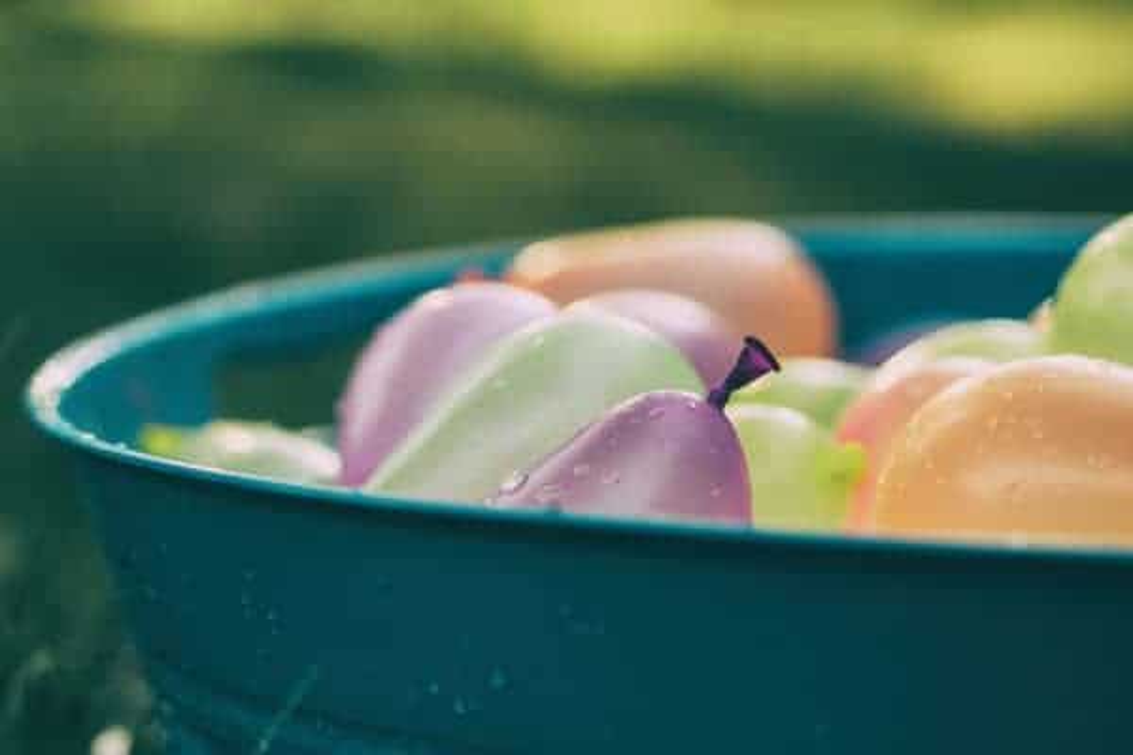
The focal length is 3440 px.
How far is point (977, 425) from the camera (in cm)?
71.5
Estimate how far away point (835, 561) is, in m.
0.64
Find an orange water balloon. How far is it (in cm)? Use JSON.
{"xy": [695, 272], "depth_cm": 96.6}
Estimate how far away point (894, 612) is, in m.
0.64
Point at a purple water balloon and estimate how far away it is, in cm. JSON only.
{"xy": [650, 459], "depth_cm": 71.5}
